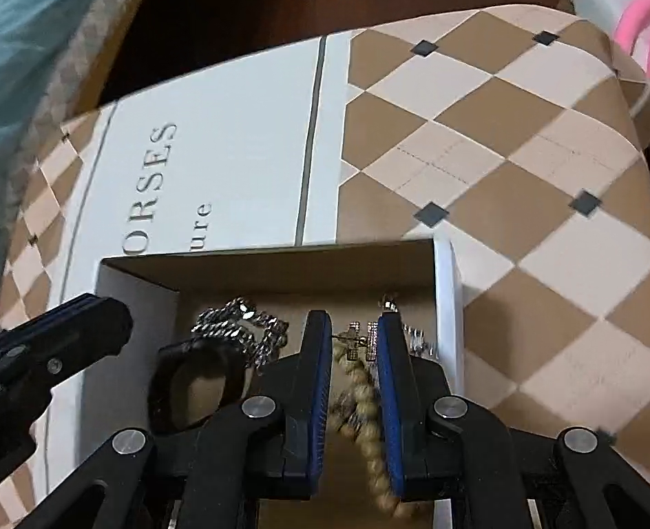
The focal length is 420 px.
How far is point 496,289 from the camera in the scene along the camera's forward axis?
197 mm

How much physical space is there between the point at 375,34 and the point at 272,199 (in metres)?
0.141

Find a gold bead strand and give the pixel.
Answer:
[367, 427]

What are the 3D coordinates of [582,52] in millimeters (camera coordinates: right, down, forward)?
(162, -129, 207)

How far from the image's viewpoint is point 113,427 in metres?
0.201

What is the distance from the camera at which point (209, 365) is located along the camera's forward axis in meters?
0.243

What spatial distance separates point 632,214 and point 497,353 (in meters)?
0.101

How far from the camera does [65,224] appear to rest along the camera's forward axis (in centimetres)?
34.5

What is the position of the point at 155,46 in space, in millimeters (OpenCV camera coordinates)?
(-566, -686, 1170)

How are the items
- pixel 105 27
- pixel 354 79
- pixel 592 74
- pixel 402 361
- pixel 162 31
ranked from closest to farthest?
pixel 402 361 < pixel 592 74 < pixel 354 79 < pixel 105 27 < pixel 162 31

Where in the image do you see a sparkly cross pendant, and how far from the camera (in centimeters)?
(360, 341), 21.2 centimeters

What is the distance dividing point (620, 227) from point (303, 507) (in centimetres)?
21.2

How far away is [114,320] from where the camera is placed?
0.473 feet

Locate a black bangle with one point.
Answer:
[191, 385]

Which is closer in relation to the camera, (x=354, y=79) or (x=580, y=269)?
(x=580, y=269)

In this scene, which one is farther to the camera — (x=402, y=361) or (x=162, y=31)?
(x=162, y=31)

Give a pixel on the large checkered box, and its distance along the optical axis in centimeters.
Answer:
[494,134], 21.8 centimeters

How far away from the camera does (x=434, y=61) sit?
24.6 cm

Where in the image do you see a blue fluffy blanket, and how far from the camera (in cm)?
(12, 23), 40.1 cm

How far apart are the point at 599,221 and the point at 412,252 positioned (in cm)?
11.0

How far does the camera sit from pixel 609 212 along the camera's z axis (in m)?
0.182

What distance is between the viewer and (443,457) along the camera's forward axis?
7.4 cm
